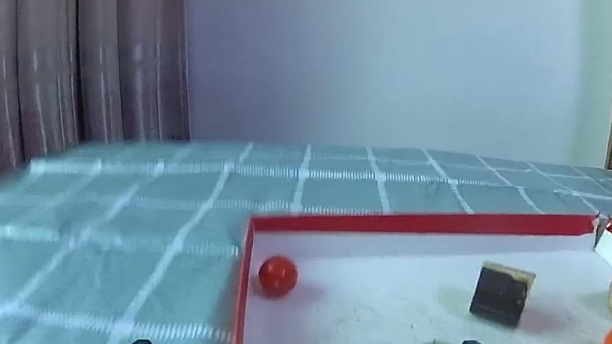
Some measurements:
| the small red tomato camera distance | 29.4 cm |
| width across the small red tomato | 2.6 cm |
